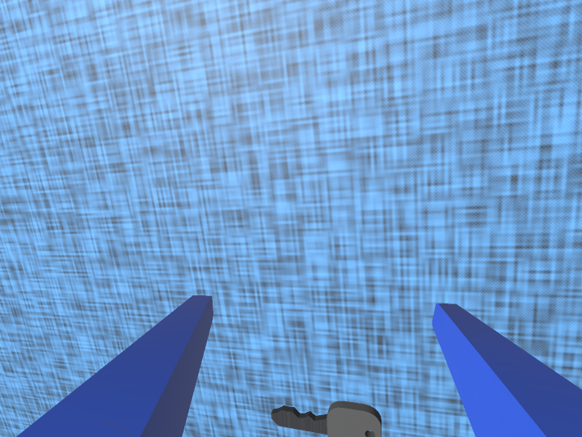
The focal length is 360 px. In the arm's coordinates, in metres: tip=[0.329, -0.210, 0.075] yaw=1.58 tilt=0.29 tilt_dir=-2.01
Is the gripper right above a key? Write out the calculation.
Key: pixel (335, 421)
Going straight down, the gripper lands at: (337, 273)
Offset right in the picture ≈ 0.004 m
Offset up in the picture ≈ -0.061 m
Picture right, in the arm's axes = (cos(yaw), sin(yaw)) = (cos(1.58), sin(1.58)) = (-0.009, 1.000)
Picture up, in the arm's axes = (-sin(yaw), cos(yaw)) = (-1.000, -0.009)
Move = offset right · picture right + offset up · picture up = 0.004 · (-0.009, 1.000) + (-0.061) · (-1.000, -0.009) = (0.061, 0.005) m
Target = tip + move = (0.329, -0.210) + (0.061, 0.005) = (0.390, -0.205) m
Distance to move = √(0.061² + 0.005²) = 0.061 m
Lined up (within 0.02 m)? 0.061 ≥ 0.02, so no
